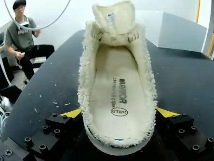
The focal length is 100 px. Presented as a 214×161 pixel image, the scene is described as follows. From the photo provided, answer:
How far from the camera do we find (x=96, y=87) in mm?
133

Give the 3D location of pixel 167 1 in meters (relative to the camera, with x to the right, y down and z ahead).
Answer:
(0.871, -1.195, 0.984)

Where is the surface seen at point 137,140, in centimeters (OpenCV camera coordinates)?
(2.2, 4.8, 6.8)

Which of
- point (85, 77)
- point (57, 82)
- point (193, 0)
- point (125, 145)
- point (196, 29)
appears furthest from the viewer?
point (193, 0)

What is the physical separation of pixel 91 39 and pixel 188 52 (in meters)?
0.432

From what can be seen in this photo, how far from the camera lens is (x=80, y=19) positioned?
1250 millimetres

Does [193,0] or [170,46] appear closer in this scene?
[170,46]

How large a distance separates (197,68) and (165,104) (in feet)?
0.704

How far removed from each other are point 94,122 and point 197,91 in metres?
0.203

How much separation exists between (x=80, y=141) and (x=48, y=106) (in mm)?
74

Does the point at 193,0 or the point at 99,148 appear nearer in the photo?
the point at 99,148

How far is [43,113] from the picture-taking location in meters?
0.125

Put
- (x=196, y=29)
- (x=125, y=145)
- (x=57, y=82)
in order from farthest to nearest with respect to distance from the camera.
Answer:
(x=196, y=29) > (x=57, y=82) > (x=125, y=145)

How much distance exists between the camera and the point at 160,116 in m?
0.081

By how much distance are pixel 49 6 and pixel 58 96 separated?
167.4cm

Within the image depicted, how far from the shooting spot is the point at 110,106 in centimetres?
10.7

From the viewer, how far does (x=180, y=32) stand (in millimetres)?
294

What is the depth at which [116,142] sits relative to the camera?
0.067 meters

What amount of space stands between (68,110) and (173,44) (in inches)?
16.52

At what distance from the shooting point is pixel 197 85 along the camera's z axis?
0.160m

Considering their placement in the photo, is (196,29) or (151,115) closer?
(151,115)

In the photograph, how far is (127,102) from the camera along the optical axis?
0.363 ft

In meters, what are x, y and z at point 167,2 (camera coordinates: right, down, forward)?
(0.873, -1.182, 0.994)
